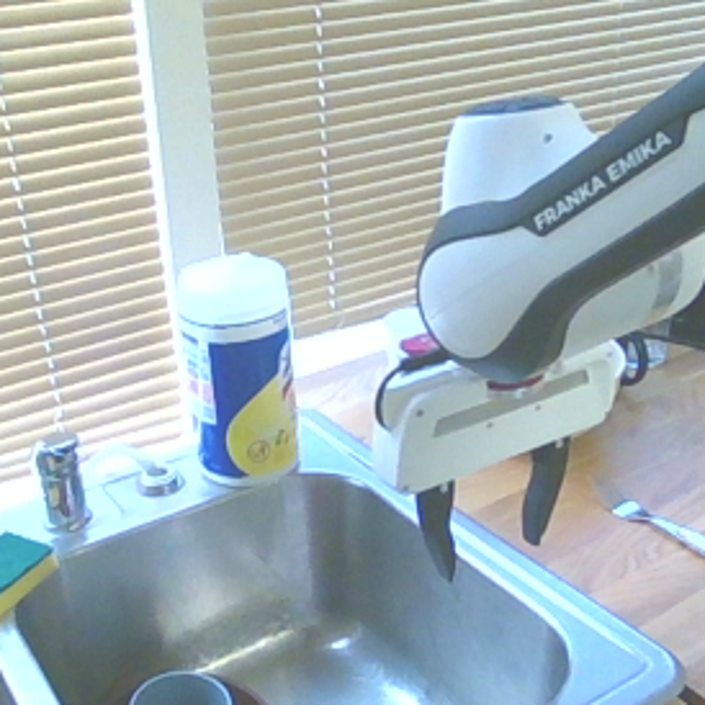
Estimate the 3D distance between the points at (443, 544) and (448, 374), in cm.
13.4
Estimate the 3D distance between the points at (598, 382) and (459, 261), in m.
0.27
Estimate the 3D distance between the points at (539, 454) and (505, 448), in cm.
5.5
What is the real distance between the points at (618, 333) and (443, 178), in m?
0.16
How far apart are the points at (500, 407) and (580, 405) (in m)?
0.08
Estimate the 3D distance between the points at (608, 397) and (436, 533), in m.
0.17
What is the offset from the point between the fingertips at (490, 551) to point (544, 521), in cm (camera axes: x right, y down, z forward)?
4.2, -2.4, 0.1
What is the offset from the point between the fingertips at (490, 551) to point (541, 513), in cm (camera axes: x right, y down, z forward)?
3.9, -3.0, -0.3
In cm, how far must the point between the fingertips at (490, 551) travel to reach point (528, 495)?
5.4
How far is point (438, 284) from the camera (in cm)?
54.9
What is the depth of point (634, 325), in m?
0.58
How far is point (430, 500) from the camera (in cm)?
73.0
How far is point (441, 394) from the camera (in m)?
0.68
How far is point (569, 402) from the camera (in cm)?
74.5
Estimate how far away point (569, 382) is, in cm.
74.1
